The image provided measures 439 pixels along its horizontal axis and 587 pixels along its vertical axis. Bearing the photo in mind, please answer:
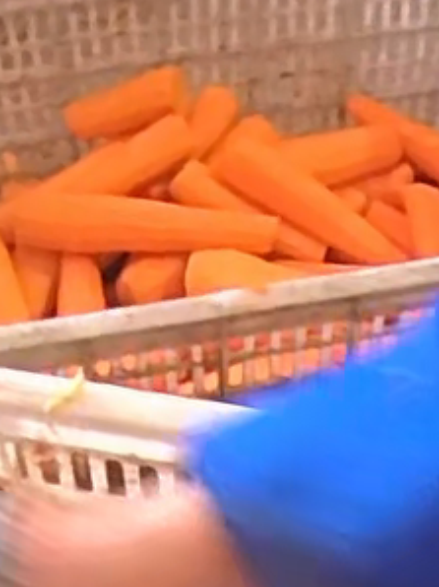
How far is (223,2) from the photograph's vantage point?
35.26 inches

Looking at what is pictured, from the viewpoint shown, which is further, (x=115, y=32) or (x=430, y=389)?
(x=115, y=32)

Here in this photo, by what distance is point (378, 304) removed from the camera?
0.67 m

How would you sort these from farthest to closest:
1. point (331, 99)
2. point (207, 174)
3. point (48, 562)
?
point (331, 99) → point (207, 174) → point (48, 562)

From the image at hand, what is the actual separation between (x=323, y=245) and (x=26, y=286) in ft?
0.79

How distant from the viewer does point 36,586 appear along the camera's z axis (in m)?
0.27

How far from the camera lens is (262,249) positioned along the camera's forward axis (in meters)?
0.90

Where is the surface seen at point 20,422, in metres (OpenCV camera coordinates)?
(-0.098, 0.063, 0.566)

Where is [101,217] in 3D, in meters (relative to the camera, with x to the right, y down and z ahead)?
(-0.093, -0.060, 0.887)

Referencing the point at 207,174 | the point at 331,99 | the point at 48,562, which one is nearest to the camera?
the point at 48,562

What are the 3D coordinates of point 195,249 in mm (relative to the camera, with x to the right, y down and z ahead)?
(-19, -35, 891)

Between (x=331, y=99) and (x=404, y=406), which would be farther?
(x=331, y=99)

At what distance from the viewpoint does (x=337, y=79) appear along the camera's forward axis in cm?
100.1

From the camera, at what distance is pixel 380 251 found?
0.92 meters

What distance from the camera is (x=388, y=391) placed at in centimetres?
29.5

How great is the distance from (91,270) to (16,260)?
6.1cm

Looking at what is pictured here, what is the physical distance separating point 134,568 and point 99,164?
68.4 centimetres

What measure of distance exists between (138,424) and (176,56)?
0.47 metres

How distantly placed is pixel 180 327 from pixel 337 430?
36.4 cm

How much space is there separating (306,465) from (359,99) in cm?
76.8

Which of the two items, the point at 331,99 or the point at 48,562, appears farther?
the point at 331,99

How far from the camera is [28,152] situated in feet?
3.35

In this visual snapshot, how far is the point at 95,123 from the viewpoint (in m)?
0.94
